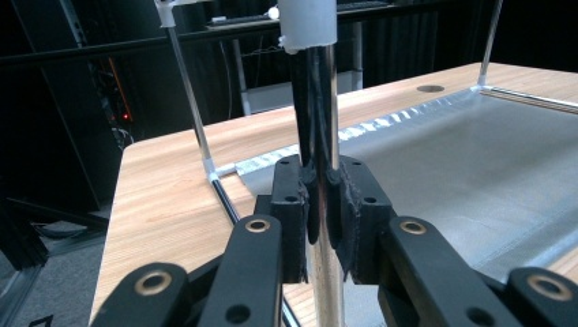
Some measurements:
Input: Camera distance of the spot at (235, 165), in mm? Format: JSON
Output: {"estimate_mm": 370}
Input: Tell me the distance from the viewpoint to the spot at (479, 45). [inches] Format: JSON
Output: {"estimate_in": 53.3}
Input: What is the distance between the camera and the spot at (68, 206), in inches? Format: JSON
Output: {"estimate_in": 47.3}
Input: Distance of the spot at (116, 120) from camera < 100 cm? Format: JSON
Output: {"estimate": false}
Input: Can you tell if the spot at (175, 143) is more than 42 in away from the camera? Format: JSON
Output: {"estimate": false}
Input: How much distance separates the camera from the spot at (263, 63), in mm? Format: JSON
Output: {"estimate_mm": 1835}
